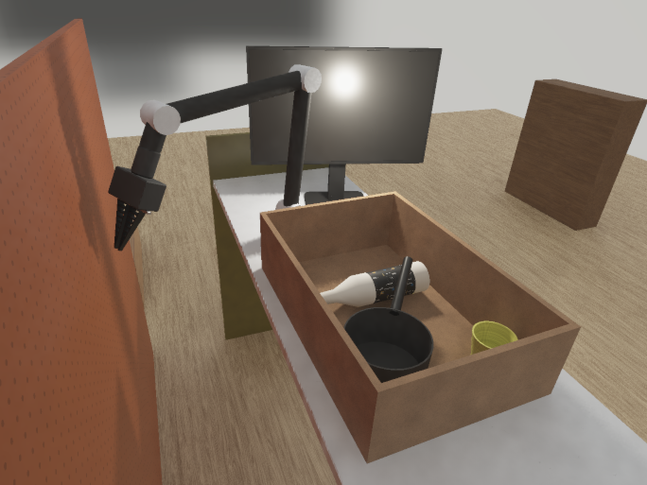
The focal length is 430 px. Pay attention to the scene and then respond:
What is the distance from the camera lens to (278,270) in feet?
3.331

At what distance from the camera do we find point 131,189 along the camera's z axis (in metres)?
0.885

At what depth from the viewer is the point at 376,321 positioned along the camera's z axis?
915 mm

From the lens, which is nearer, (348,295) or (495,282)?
(495,282)

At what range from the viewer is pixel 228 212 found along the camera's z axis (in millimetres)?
1452

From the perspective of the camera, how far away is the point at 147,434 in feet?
4.224

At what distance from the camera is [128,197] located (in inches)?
34.94

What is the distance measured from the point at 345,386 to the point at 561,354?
390mm

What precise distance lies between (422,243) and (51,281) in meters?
0.851

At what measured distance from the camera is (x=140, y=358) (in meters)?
1.428

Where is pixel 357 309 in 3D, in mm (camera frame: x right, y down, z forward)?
(80, 161, 1038)

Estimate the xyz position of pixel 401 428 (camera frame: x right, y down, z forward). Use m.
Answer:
(0.124, 0.297, 0.698)

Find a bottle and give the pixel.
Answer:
[376, 285]

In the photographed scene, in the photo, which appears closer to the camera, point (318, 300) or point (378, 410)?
point (378, 410)

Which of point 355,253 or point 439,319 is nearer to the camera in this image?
point 439,319

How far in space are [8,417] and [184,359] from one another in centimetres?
171.9

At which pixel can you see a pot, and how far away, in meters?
(392, 336), 0.928 meters

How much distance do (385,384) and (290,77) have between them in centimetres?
76.4

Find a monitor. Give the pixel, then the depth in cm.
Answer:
(346,109), 137.3 cm

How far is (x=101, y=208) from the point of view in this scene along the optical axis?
107.8 cm
